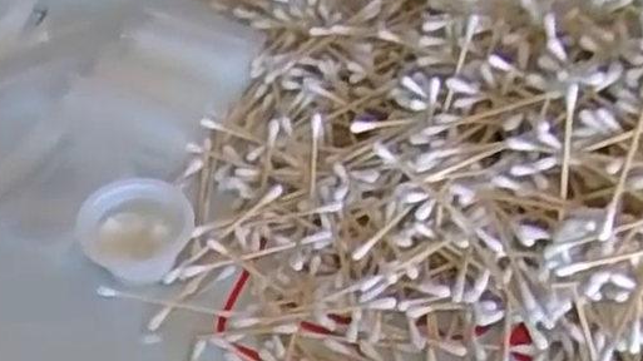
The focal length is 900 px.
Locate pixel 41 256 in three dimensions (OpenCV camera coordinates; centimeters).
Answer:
(-13.6, 3.7, 42.7)

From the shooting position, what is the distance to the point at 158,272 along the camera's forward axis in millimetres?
422

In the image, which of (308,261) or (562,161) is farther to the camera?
(308,261)

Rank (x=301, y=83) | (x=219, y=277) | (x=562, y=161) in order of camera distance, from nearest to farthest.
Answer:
(x=562, y=161)
(x=219, y=277)
(x=301, y=83)

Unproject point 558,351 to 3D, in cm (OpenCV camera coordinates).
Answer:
(10.6, 7.7, 41.4)

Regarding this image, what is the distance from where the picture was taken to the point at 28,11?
0.536 meters

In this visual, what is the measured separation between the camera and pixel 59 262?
0.423m

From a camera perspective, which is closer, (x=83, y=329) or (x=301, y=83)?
(x=83, y=329)

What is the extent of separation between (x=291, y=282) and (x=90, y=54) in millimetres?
189

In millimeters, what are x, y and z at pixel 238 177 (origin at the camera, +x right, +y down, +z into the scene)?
(-42, -2, 456)

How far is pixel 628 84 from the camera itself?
0.393m

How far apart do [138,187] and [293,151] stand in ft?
0.279

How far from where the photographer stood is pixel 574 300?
0.393 meters

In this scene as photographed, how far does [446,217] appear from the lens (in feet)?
1.358

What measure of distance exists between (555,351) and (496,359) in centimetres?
2.8

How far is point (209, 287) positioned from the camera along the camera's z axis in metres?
0.424

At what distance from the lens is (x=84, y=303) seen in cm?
41.1

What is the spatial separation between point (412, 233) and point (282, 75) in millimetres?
136

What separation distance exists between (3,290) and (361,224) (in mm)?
177

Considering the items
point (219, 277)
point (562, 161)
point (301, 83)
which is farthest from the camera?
point (301, 83)

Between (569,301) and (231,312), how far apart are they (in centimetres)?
14.9

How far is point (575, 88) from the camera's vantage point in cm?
38.3

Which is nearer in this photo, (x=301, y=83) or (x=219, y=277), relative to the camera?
(x=219, y=277)
